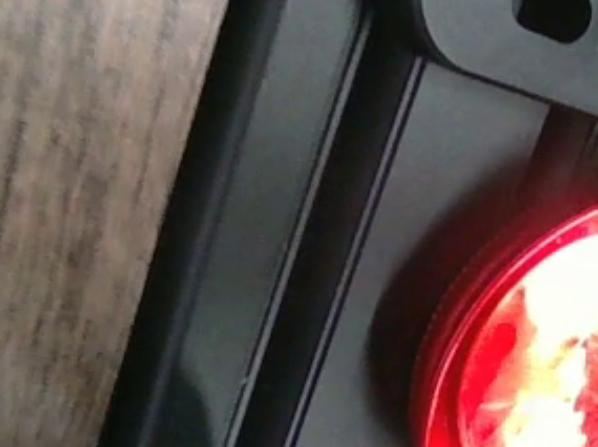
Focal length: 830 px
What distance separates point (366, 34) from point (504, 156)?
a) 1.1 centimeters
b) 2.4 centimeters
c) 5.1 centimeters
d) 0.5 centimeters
b

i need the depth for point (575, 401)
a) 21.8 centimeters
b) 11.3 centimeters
b

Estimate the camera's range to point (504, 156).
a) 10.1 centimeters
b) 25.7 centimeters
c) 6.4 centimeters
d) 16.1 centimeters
a

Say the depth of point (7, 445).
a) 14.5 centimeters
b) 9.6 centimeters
b

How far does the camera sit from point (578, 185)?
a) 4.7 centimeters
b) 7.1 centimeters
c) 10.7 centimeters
c

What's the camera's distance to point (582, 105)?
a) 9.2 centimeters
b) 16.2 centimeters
a

